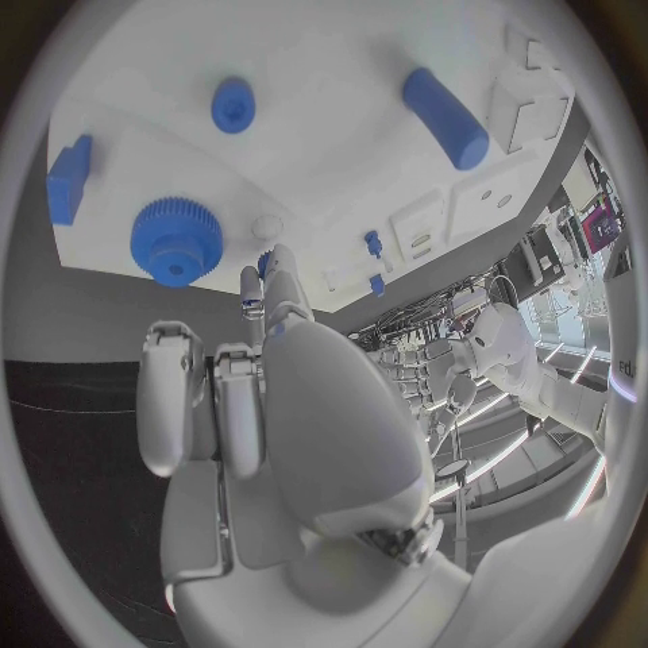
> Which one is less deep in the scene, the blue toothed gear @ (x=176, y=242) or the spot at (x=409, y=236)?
blue toothed gear @ (x=176, y=242)
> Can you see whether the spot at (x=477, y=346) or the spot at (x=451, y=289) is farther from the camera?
spot at (x=451, y=289)
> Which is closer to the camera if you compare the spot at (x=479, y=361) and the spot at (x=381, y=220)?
spot at (x=381, y=220)
